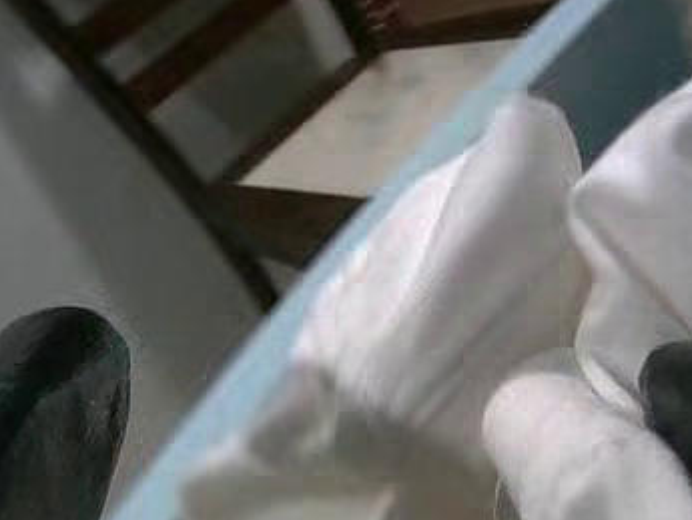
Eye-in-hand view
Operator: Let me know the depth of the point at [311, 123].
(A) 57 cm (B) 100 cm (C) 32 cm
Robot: (B) 100 cm
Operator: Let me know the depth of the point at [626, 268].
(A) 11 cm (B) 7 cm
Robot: (A) 11 cm
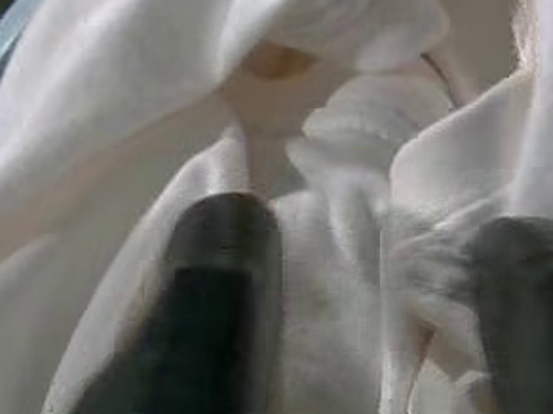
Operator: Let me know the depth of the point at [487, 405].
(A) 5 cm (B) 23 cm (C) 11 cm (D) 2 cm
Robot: (C) 11 cm
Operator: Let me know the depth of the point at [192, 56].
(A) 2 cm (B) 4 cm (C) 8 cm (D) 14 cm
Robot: (D) 14 cm
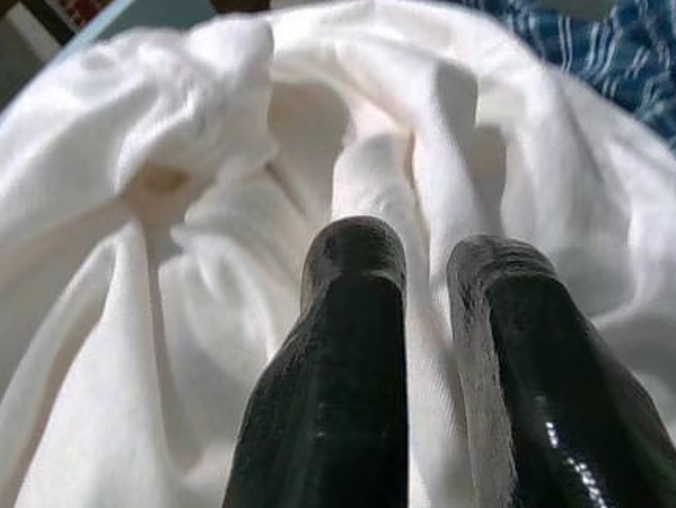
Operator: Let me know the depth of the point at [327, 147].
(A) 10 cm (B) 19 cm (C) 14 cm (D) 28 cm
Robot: (B) 19 cm
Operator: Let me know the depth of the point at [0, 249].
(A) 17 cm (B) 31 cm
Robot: (A) 17 cm
